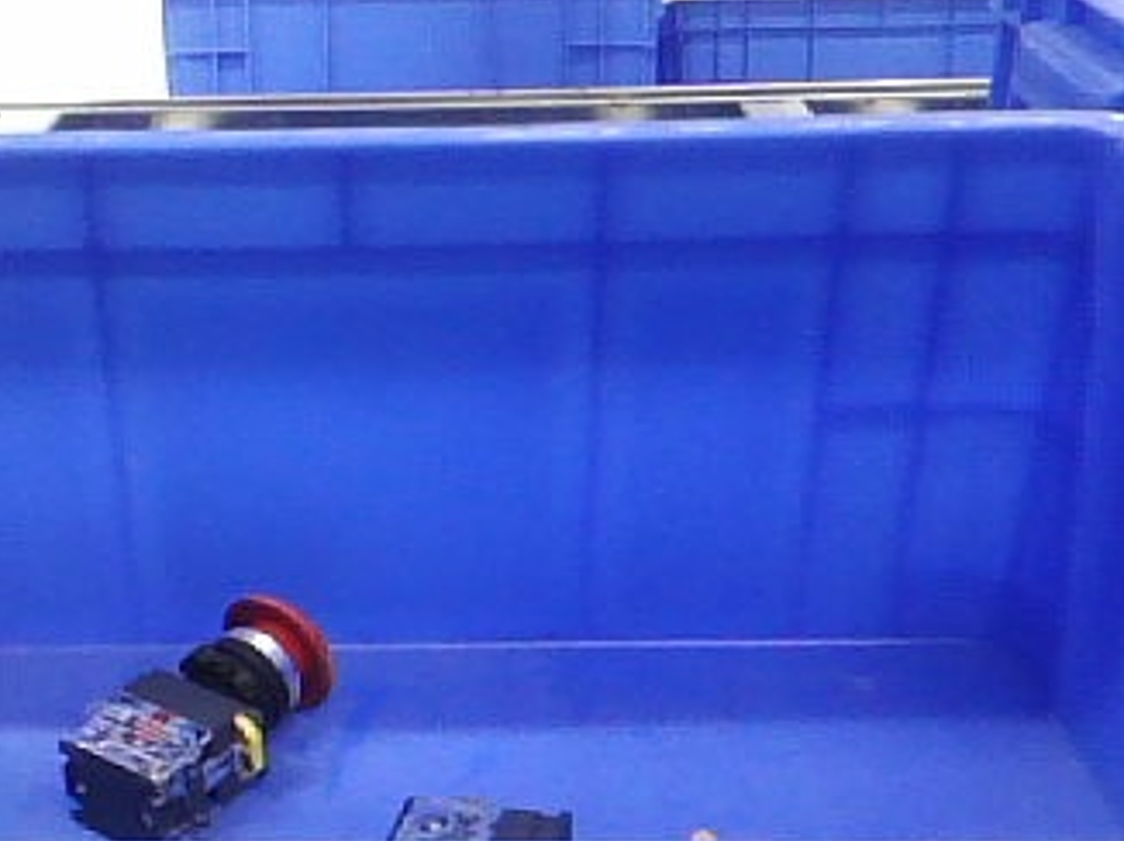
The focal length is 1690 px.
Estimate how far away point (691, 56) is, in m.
1.78
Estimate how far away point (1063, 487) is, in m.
0.48
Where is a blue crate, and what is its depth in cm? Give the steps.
Pixel: (367, 18)
Opposite edges: (168, 25), (661, 13)
Size in pixels = √((661 − 168)² + (25 − 13)²) = 493 px
True size ≈ 42.3 cm
Depth = focal length × true size / size in pixels = 1690 × 42.3 / 493 = 145.0 cm
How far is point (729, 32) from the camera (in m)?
1.78
